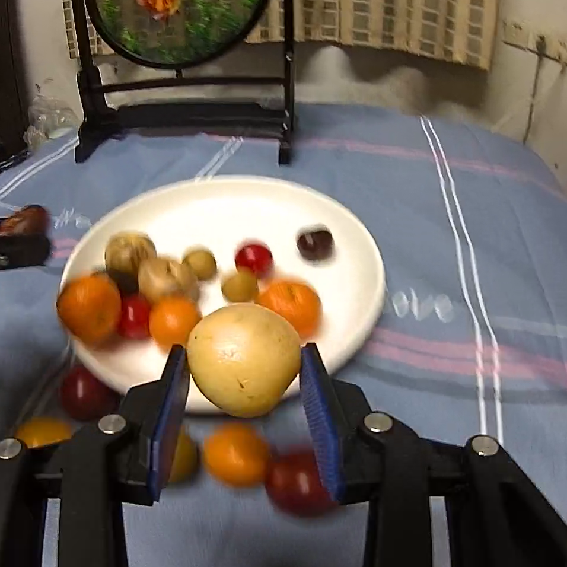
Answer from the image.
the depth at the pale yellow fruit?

104 mm

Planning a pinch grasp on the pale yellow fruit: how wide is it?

35 mm

